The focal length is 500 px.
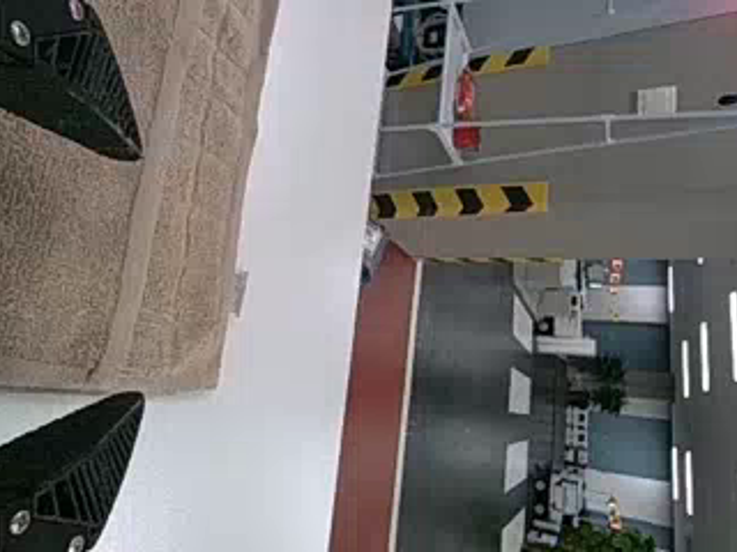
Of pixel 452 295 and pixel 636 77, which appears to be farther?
pixel 452 295

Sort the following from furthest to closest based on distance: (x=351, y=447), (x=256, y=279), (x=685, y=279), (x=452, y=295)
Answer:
(x=685, y=279), (x=452, y=295), (x=351, y=447), (x=256, y=279)

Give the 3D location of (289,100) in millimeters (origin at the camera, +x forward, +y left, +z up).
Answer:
(330, 53, 118)

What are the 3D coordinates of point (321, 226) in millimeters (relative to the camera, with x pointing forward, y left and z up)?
(367, 35, 37)

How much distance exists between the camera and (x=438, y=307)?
3.547 metres

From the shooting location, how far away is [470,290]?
440.6 cm

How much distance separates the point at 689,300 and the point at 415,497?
9810 mm

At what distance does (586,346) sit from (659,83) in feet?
23.792

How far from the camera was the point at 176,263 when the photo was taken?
23.4 cm

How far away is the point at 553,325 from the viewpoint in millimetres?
8797

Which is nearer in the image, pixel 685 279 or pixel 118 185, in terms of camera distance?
pixel 118 185

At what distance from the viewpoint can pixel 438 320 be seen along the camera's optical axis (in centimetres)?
354.7

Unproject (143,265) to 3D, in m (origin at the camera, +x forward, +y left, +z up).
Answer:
(0.217, 0.101, 0.005)

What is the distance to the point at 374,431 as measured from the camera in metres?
2.504

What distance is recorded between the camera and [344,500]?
2.203 meters

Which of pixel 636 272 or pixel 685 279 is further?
pixel 636 272

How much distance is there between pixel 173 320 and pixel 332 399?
17.8cm

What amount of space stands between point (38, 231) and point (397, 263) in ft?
8.542

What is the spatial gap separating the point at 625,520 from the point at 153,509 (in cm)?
1436.3

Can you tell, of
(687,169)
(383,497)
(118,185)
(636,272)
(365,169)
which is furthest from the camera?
(636,272)

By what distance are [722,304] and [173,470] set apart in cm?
971.7

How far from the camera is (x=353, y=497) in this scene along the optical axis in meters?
2.285

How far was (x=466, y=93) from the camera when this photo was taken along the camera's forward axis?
6.369ft
